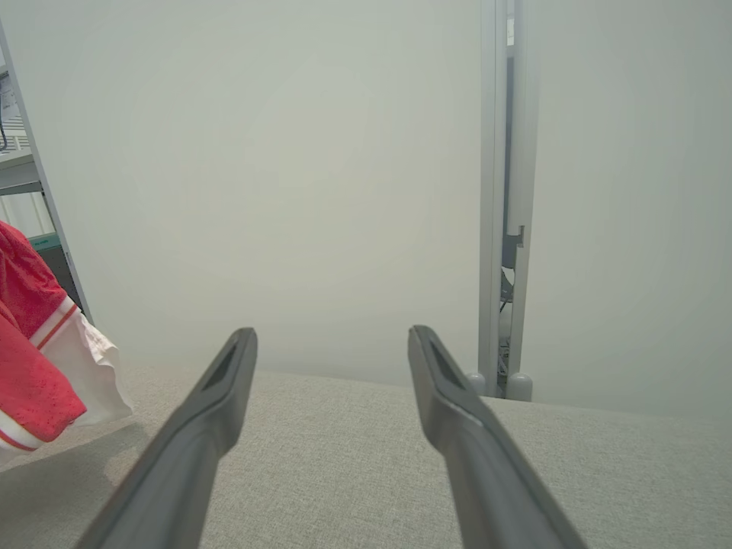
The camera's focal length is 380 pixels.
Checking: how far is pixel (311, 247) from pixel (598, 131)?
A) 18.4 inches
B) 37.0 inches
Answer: A
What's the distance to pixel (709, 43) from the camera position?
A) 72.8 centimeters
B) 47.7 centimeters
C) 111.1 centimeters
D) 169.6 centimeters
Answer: B
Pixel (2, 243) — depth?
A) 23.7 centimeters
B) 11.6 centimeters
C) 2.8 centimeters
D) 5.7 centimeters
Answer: A
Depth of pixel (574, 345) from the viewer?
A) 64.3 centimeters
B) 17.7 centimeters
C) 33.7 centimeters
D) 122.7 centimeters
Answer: A
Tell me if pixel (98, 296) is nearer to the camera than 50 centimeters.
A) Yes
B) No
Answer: B
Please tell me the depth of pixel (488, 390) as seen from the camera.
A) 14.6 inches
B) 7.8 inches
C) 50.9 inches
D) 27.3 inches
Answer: D
